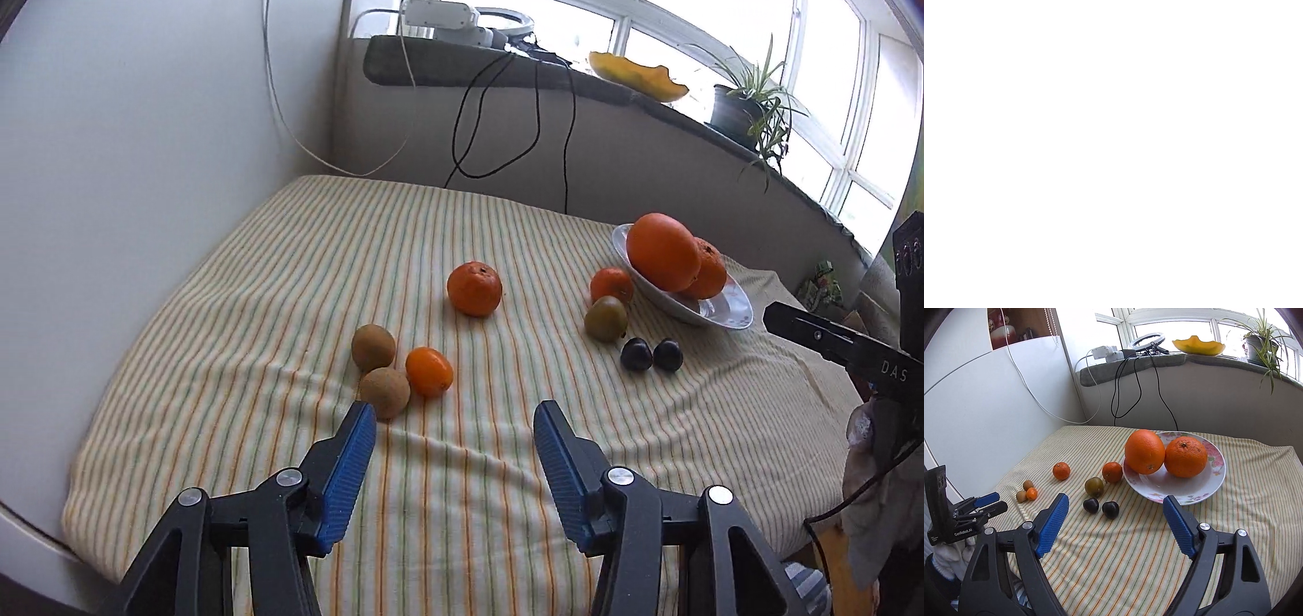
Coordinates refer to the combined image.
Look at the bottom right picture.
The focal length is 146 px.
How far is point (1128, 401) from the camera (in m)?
0.50
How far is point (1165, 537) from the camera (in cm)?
15.9
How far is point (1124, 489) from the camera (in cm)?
24.6
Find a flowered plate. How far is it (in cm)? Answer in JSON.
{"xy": [1216, 484], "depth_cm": 16.7}
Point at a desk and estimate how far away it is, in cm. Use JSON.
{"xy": [1137, 557], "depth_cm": 14.7}
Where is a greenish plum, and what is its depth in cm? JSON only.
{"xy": [1094, 485], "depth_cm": 23.5}
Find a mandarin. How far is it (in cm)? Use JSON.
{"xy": [1112, 471], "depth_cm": 24.6}
